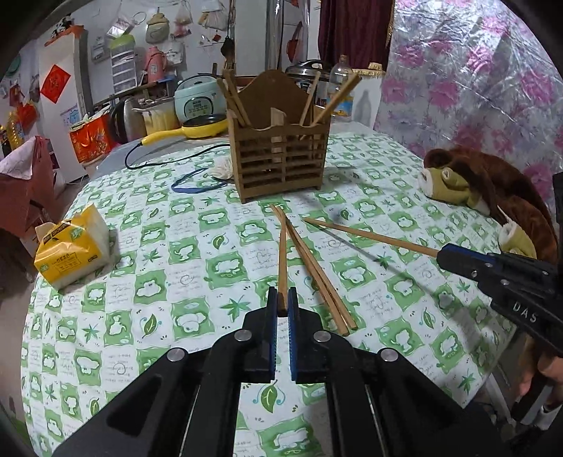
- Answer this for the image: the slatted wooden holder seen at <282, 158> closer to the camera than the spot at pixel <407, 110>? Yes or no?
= Yes
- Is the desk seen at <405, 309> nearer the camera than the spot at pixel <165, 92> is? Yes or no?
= Yes
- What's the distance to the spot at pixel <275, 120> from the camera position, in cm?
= 28.6
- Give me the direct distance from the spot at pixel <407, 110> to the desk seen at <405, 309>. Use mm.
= 736
